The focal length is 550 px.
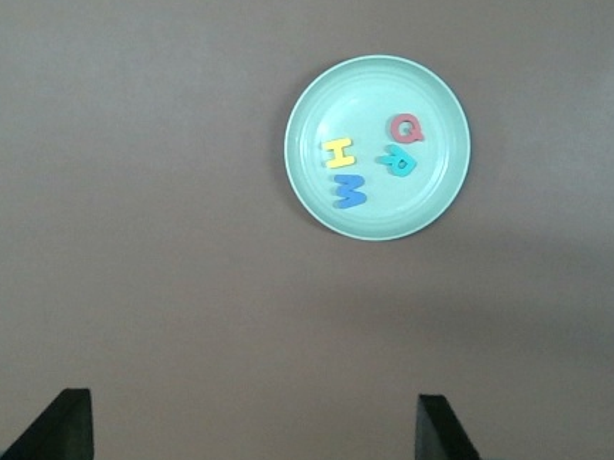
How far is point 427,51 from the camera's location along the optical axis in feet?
1.986

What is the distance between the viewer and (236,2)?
59.7 cm

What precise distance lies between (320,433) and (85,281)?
1.091 ft

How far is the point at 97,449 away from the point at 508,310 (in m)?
0.520

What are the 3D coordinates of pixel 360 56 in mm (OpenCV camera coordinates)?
(59, -193, 606)

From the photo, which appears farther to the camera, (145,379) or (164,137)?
(145,379)

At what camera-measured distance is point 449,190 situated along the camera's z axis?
0.606 m

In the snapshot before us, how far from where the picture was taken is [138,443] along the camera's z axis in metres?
0.669

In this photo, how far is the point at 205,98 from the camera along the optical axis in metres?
0.612

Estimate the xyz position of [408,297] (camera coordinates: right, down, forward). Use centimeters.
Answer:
(11.7, 7.8, 64.5)

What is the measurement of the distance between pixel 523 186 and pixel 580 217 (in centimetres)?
7.5

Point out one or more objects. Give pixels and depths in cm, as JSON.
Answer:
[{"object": "mint plate", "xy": [314, 107], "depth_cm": 60.2}]

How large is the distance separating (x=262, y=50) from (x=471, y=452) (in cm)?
54.9

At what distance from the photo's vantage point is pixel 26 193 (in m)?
0.626

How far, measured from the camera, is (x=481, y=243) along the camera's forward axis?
2.087ft

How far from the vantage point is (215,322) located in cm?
64.9

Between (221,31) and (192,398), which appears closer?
(221,31)
